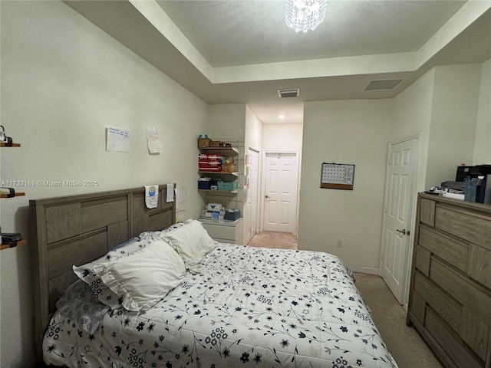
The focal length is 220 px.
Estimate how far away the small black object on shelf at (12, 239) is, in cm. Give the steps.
Endpoints: (1, 239), (22, 239)
True size: about 9.3 cm
Size in pixels = 22 - 1 = 21 px
Distance = focal length * true size / size in pixels = 220 * 9.3 / 21 = 97.4 cm
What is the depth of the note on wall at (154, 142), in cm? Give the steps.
Endpoints: (151, 128), (155, 154)
True size: about 28.6 cm
Size in pixels = sqrt((155 - 151)^2 + (154 - 128)^2) = 26 px
Distance = focal length * true size / size in pixels = 220 * 28.6 / 26 = 242.0 cm
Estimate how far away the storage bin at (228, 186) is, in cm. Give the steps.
Endpoints: (217, 186), (238, 185)
True size: about 33.1 cm
Size in pixels = sqrt((238 - 217)^2 + (186 - 185)^2) = 21 px
Distance = focal length * true size / size in pixels = 220 * 33.1 / 21 = 346.8 cm
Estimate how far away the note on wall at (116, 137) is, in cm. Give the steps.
Endpoints: (117, 127), (117, 151)
True size: about 20.7 cm
Size in pixels = 151 - 127 = 24 px
Distance = focal length * true size / size in pixels = 220 * 20.7 / 24 = 189.8 cm
